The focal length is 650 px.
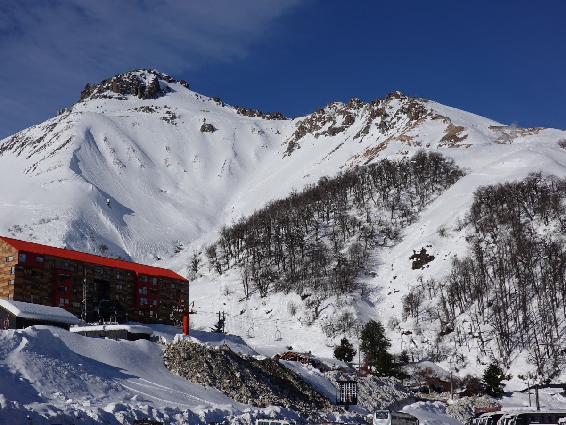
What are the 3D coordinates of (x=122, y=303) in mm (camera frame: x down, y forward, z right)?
(10427, 73443, -18407)

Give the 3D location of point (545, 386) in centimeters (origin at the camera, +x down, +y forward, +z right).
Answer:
(1919, 7278, 2884)

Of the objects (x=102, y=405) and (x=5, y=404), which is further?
(x=102, y=405)

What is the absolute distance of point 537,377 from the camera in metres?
76.9

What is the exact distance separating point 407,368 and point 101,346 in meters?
45.0

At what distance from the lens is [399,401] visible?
58.5m

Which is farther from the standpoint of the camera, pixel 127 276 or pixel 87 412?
pixel 127 276

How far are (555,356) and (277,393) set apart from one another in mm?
46161

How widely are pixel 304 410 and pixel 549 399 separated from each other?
36.0 m

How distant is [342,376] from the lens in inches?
2423

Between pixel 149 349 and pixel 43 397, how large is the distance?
16.8 meters

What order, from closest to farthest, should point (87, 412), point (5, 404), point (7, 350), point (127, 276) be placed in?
point (5, 404)
point (87, 412)
point (7, 350)
point (127, 276)

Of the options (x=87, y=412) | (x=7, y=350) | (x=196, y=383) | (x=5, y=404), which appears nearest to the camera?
(x=5, y=404)

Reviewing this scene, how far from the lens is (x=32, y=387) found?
111ft

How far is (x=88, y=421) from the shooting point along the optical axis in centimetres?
2809

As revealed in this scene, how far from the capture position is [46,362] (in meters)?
37.2

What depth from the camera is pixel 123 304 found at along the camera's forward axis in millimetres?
73448

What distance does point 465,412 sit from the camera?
2249 inches

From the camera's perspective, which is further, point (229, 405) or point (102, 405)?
point (229, 405)

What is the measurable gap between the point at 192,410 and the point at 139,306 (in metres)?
42.3

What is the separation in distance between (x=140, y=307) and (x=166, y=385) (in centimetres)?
3482

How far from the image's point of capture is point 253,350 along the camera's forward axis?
70048mm

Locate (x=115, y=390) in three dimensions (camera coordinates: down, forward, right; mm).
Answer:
(10386, 37353, -9750)
